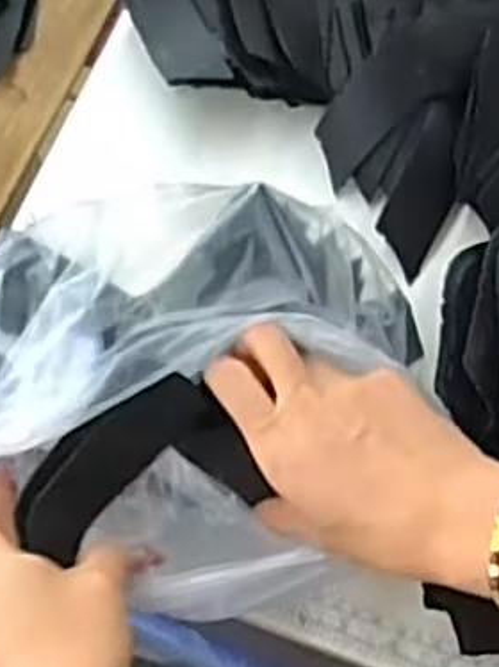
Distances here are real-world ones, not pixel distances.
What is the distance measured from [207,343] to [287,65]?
0.649 feet

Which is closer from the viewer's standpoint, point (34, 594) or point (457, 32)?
point (34, 594)

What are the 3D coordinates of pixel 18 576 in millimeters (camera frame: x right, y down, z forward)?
(-89, 94, 395)

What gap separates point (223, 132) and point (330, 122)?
0.067 m

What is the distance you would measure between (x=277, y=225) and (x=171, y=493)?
0.126 m

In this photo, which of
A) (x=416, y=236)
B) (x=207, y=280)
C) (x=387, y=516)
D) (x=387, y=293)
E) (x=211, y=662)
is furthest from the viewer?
(x=211, y=662)

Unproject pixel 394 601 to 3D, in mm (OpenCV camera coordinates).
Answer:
(72, 133, 502)

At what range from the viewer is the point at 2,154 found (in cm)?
58.2

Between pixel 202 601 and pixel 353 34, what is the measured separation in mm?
335

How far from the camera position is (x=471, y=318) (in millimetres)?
515

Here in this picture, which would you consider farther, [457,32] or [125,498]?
[457,32]

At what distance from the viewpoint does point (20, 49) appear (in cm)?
60.2

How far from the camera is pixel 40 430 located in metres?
0.434

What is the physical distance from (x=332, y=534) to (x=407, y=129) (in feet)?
0.842

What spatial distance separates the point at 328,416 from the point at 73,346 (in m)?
0.121

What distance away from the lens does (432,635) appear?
1.621 ft

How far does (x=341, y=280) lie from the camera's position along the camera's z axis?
1.502 ft

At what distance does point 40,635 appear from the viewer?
38.2 cm

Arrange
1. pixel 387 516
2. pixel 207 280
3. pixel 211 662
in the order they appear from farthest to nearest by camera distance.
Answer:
pixel 211 662, pixel 207 280, pixel 387 516

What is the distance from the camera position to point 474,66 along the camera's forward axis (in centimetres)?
56.0

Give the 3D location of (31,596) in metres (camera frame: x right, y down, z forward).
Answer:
(-0.083, 0.100, 0.390)

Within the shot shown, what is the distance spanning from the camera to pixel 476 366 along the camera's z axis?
19.74 inches
